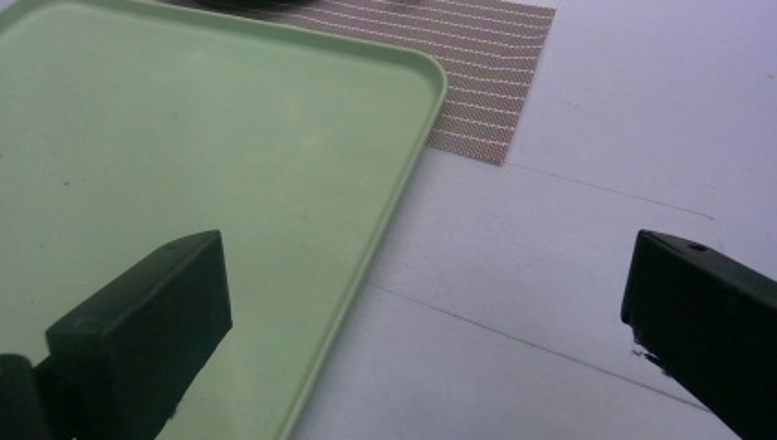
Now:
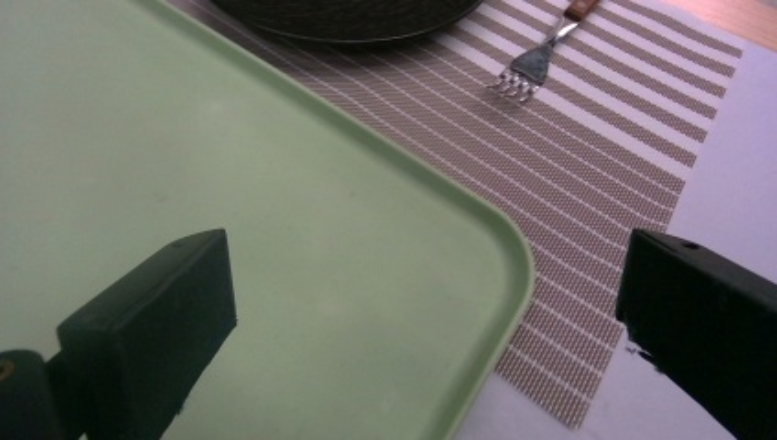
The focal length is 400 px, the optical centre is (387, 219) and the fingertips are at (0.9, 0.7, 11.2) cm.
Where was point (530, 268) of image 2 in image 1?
[443, 79]
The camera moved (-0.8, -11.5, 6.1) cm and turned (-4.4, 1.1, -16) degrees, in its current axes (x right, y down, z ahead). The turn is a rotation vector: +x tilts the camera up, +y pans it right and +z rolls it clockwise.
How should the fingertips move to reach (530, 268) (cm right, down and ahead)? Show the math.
Same point in image 1: (443, 79)
Lens distortion: small
Without the rotation = (443, 79) rotated by (4.4, -1.1, 16) degrees = (478, 65)
Shift in y = 65 − 268 = -203 px
Pixels from centre = 65 − 219 = -154 px
Depth = (focal length × move down − pixels from centre × move ahead) ÷ shift = (400 × (-11.5) − (-154) × 6.1) ÷ (-203) = (-4600 − (-939.4)) ÷ (-203) = -3660.6 ÷ (-203) = 18.0 cm
Right of the camera = (x − centre x) × depth ÷ focal length = (530 − 387) × 18.0 ÷ 400 = 6.4 cm
Down from the camera = (y − centre y) × depth ÷ focal length = (268 − 219) × 18.0 ÷ 400 = 2.2 cm
From the fingertips = (right, down, depth) − fingertips = (6.4, 2.2, 18.0) − (0.9, 0.7, 11.2) = (5.5, 1.5, 6.8) cm
Between the fingers? no
